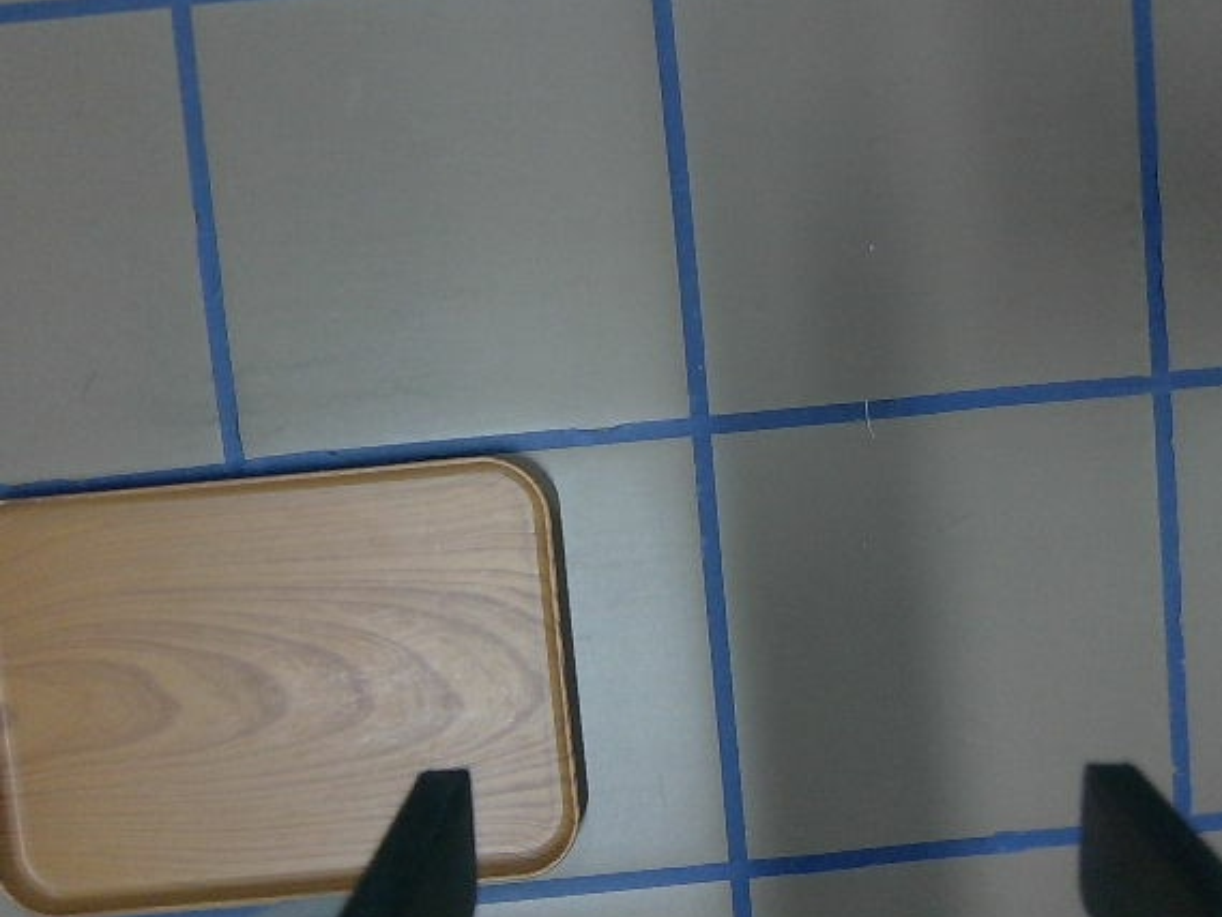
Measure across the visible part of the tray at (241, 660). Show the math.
Real span ≈ 22.1 cm
Opposite edges: (259, 480), (296, 893)
Span in the image = √((296 − 259)² + (893 − 480)²) = 415 px
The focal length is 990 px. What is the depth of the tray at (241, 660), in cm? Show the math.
Depth = focal length × real span / span in the image = 990 × 22.1 / 415 = 52.7 cm
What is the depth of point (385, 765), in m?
0.523
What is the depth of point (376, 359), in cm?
51.3
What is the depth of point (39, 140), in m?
0.503
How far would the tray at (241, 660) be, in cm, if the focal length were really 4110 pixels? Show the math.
Depth = focal length × real span / span in the image = 4110 × 22.1 / 415 = 218.9 cm
